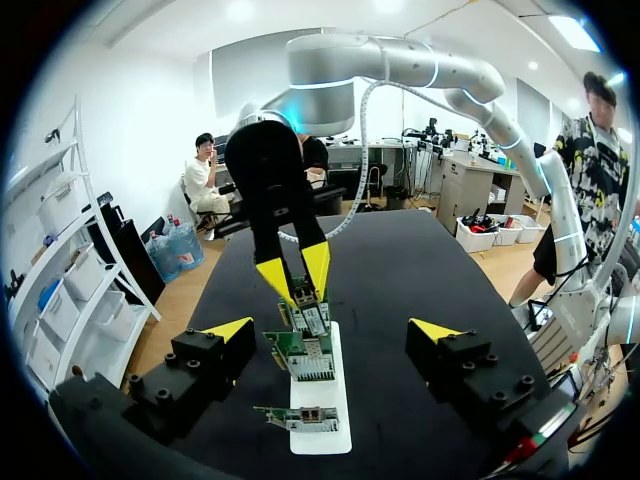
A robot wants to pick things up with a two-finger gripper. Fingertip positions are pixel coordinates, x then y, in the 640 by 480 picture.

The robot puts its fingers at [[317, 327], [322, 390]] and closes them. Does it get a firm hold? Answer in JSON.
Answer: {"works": false, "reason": "finger_hits_object"}

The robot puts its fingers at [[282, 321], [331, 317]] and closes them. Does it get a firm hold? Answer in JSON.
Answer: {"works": true}

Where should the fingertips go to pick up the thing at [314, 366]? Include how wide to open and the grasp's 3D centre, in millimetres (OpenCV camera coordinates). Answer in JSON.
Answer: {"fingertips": [[273, 327], [343, 313]], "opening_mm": 68, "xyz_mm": [-20, 72, 189]}

